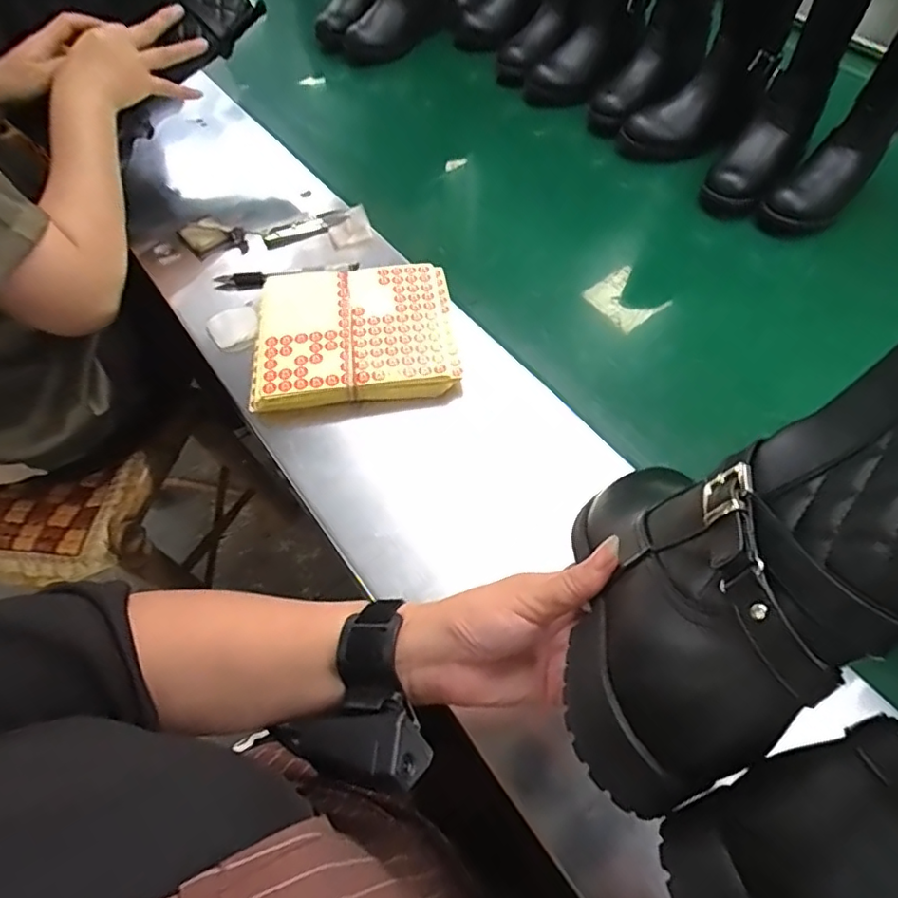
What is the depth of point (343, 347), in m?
0.557
